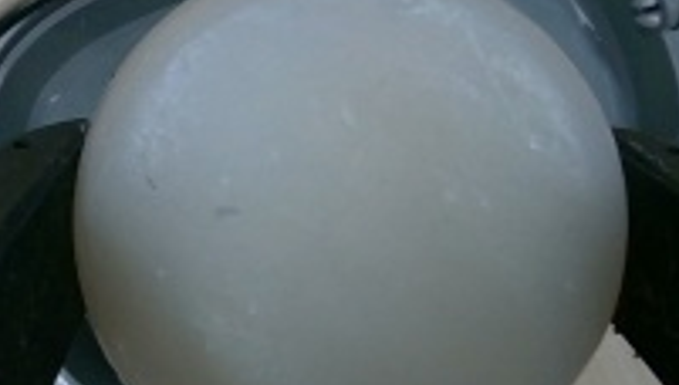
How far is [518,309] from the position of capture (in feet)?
0.27

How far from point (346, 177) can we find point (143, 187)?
0.072 feet

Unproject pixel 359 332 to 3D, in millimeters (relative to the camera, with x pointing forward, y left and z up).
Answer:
(81, -2, -15)

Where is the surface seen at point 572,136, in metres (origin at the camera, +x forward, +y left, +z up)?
(0.082, -0.025, 0.006)

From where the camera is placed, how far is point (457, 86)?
7.8 cm

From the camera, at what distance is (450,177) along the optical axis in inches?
3.12

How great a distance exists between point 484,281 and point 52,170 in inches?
1.96

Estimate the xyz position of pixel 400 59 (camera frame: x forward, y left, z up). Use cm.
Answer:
(7.7, -0.6, 1.4)

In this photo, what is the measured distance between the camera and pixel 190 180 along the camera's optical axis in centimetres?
7.7

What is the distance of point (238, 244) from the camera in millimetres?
79

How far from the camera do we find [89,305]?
8.7 centimetres

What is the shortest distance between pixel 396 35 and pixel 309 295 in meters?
0.03

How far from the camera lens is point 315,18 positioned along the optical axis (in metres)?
0.08

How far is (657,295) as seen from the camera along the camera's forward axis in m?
0.09

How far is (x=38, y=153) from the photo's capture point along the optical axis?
0.277ft

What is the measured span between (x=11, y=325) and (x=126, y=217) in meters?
0.02
